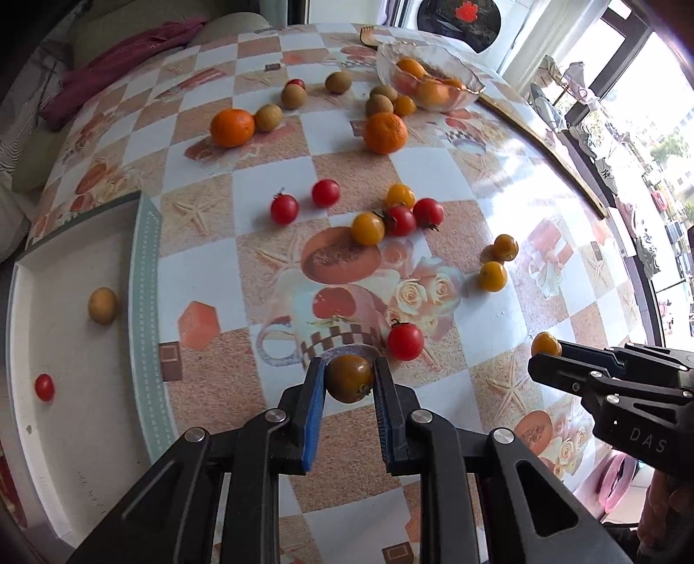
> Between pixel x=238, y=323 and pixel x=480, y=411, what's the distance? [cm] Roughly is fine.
17
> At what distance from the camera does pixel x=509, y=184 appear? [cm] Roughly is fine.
22
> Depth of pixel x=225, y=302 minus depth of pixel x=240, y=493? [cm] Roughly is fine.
11
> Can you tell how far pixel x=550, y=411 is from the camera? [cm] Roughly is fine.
16
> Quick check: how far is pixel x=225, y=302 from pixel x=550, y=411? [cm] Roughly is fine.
26
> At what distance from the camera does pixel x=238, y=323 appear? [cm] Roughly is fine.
15
